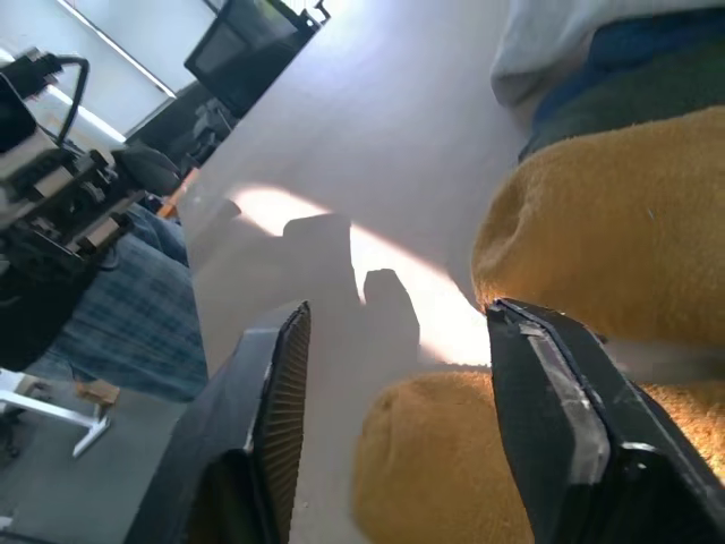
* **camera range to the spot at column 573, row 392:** 63 mm
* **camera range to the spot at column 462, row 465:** 114 mm
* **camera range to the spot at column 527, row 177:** 126 mm
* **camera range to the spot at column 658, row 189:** 103 mm
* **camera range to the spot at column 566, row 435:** 61 mm
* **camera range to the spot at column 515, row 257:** 122 mm
